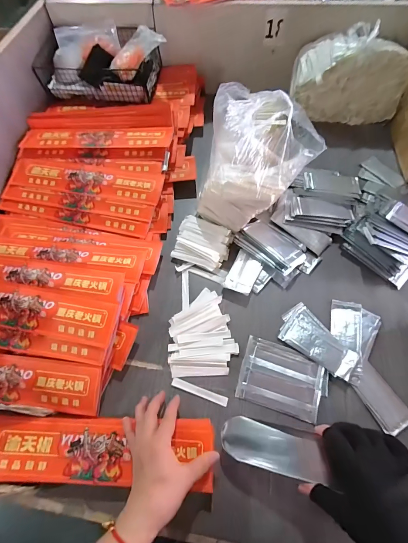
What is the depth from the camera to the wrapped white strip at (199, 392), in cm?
45.0
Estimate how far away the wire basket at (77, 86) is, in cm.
69.1
